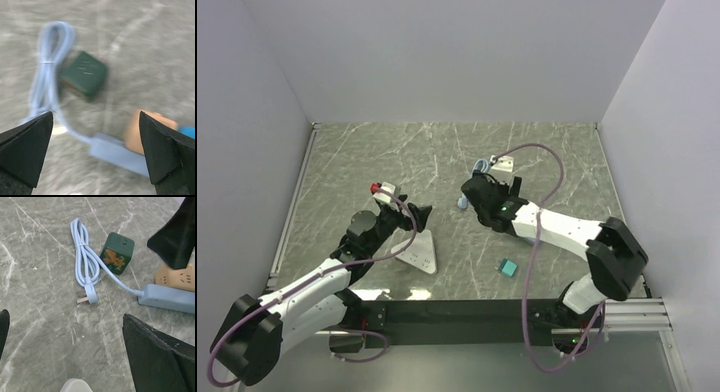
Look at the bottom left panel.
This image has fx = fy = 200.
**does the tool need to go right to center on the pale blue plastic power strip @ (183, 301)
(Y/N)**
Y

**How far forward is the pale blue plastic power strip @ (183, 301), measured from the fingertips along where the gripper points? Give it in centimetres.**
13.8cm

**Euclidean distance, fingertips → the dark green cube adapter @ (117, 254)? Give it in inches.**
10.3in

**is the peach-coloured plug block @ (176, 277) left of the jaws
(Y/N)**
N

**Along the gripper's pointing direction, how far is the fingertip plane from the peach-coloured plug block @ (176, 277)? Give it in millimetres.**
177mm

